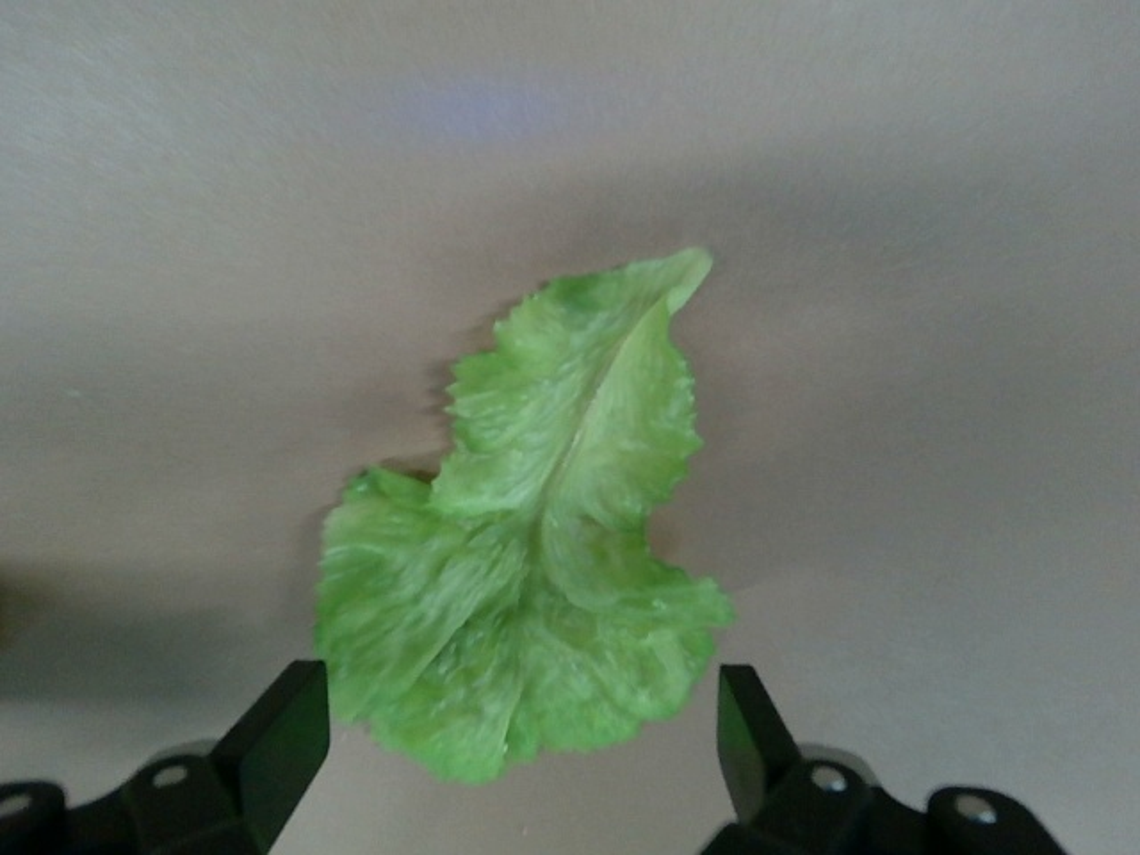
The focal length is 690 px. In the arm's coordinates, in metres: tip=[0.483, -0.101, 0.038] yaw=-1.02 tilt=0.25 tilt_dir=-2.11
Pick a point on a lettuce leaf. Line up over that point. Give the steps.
Lettuce leaf: at (501, 615)
Spot straight below the gripper: (520, 603)
Gap right in the image ≈ -0.006 m
Gap up in the image ≈ -0.004 m
Image right, in the arm's axes = (cos(yaw), sin(yaw)) = (cos(-1.02), sin(-1.02)) = (0.523, -0.852)
Image up, in the arm's axes = (-sin(yaw), cos(yaw)) = (0.852, 0.523)
Move = gap right · image right + gap up · image up = -0.006 · (0.523, -0.852) + (-0.004) · (0.852, 0.523) = (-0.007, 0.003) m
Target = tip + move = (0.483, -0.101) + (-0.007, 0.003) = (0.476, -0.098) m
Length of the move = √((-0.007)² + 0.003²) = 0.008 m
Lined up before moving (within 0.02 m)? 0.008 < 0.02, so yes
